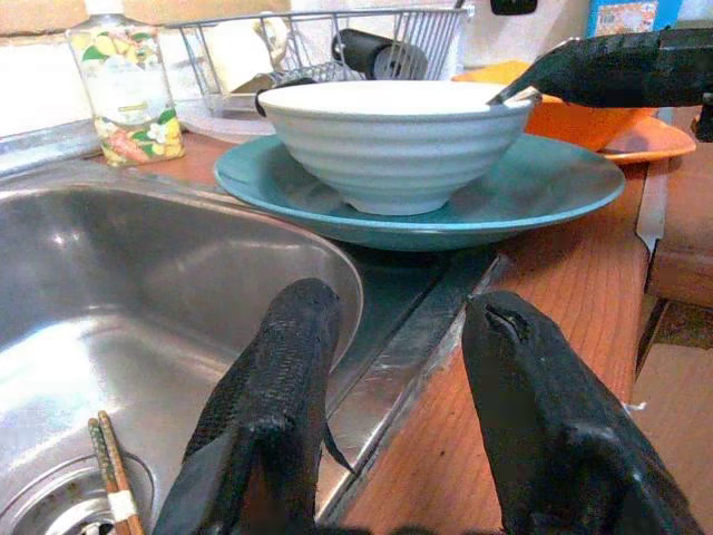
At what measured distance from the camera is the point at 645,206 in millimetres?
299

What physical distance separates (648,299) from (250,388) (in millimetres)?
290

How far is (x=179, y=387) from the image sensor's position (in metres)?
0.39

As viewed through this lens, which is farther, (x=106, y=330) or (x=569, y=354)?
(x=106, y=330)

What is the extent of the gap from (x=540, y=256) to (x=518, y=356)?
0.18 meters

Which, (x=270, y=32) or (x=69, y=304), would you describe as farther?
(x=270, y=32)

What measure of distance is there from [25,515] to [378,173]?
0.33 m

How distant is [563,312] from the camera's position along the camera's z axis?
20.2 cm

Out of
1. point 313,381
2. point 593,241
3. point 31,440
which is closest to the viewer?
point 313,381

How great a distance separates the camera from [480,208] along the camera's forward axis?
10.97 inches

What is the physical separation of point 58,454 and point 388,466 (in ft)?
1.06

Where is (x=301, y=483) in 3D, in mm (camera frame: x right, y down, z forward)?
(-9, 31, 66)

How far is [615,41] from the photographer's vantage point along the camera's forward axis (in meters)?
0.19

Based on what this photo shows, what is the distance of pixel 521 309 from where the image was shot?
84 mm

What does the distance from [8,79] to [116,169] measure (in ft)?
0.53

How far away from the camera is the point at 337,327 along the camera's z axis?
0.10 meters

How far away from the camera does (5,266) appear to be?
1.265 ft

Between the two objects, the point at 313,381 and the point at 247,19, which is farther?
the point at 247,19

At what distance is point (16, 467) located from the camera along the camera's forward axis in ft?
1.09

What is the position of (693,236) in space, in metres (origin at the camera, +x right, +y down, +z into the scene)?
(0.196, -0.019, 0.265)

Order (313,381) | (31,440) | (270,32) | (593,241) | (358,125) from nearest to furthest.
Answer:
1. (313,381)
2. (358,125)
3. (593,241)
4. (31,440)
5. (270,32)

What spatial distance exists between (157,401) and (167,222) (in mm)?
153

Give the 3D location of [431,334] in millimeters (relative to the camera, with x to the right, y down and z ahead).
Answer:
(29, 27, 188)
